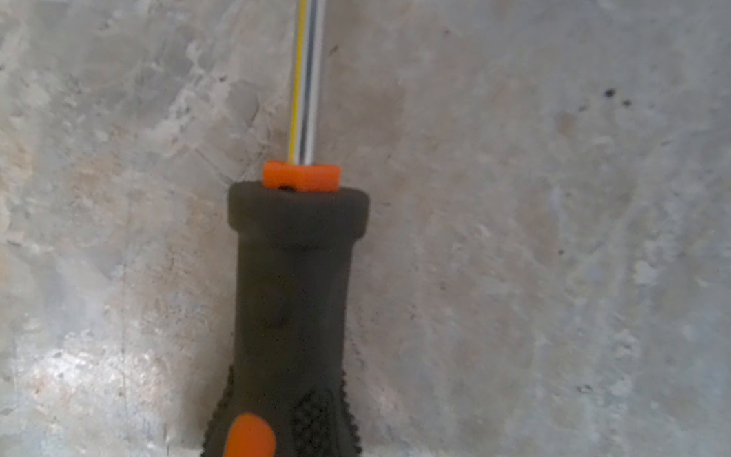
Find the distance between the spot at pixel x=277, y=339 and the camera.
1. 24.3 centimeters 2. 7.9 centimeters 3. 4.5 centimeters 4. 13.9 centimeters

2.

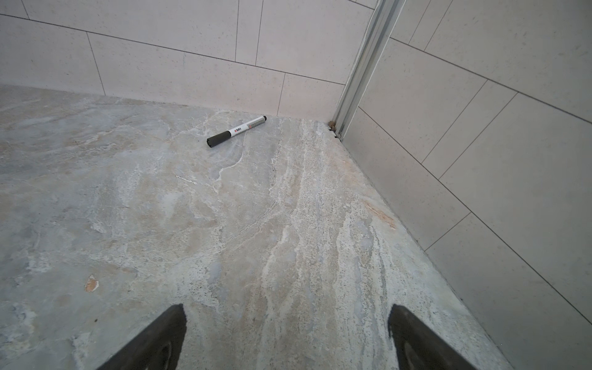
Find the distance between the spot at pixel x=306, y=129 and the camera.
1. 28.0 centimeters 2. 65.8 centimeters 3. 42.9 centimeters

3.

